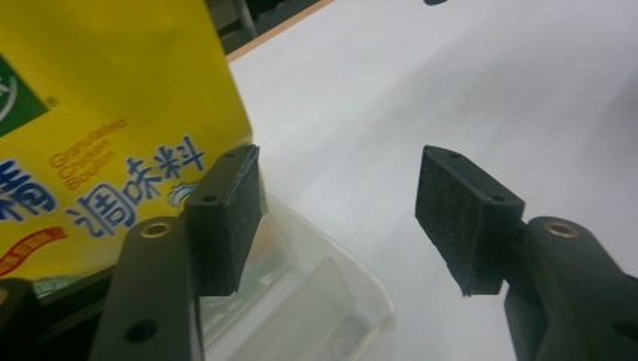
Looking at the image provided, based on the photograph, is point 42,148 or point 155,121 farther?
point 155,121

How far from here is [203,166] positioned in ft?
0.473

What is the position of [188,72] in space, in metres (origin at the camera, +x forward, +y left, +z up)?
(0.120, 0.048, 0.040)

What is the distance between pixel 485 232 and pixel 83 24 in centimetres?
13.0

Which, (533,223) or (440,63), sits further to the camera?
(440,63)

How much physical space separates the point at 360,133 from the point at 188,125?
0.196 m

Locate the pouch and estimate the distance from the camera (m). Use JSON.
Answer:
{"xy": [98, 128], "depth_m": 0.114}

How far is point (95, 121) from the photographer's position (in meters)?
0.112

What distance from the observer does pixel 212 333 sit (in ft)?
0.655

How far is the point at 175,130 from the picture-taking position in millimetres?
129

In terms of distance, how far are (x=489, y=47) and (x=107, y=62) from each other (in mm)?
376

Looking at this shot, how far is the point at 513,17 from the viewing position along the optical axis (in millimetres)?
394

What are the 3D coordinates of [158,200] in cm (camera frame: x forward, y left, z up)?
(13.6, 6.7, -0.8)

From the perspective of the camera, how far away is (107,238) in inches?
4.85

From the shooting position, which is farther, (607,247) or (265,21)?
(265,21)

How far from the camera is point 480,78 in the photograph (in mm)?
323

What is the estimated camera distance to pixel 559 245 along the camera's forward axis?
0.220 feet

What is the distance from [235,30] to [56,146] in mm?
2113
